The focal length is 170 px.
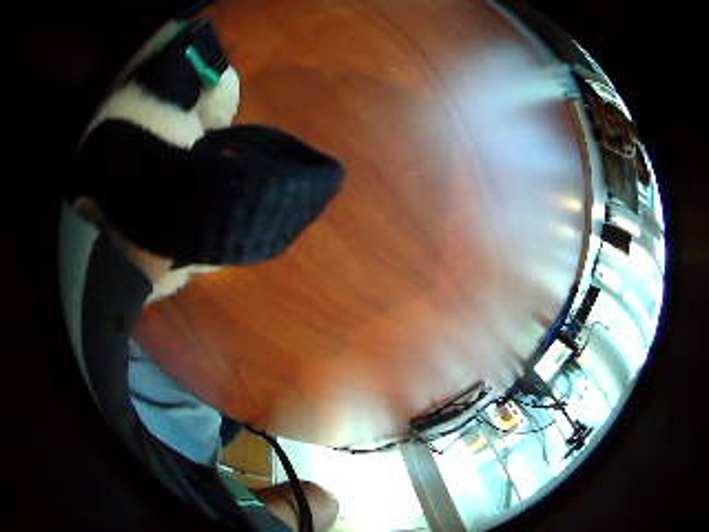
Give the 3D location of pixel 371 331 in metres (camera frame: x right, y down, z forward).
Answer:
(0.006, 0.041, 0.087)

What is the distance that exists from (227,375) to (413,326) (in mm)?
148

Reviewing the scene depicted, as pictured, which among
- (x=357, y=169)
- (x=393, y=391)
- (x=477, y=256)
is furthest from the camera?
(x=393, y=391)

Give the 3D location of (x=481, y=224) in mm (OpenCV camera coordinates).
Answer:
(63, -16, 73)

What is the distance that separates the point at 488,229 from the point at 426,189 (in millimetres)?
46

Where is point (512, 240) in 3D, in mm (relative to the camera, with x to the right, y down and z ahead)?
(97, -10, 82)

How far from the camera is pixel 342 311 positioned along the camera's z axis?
3.09 inches

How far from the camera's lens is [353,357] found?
9.4 centimetres

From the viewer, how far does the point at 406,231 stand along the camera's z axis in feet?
0.224

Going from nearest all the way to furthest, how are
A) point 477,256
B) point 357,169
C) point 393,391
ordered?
point 357,169 < point 477,256 < point 393,391

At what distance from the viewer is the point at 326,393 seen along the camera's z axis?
0.111m

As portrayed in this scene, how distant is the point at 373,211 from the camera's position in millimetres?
63

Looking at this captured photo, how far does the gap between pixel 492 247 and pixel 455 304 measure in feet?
0.135

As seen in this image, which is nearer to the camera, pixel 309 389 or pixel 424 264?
pixel 424 264

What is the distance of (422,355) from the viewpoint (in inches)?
4.21

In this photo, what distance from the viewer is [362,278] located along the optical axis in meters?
0.074

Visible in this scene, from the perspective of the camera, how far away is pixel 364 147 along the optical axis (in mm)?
53

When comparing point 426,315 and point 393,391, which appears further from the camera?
point 393,391

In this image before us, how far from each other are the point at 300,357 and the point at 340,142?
112 millimetres

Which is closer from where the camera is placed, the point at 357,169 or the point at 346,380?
the point at 357,169

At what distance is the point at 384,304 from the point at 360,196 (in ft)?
0.172

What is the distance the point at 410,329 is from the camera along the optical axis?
0.092 m

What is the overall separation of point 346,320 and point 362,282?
0.075 feet
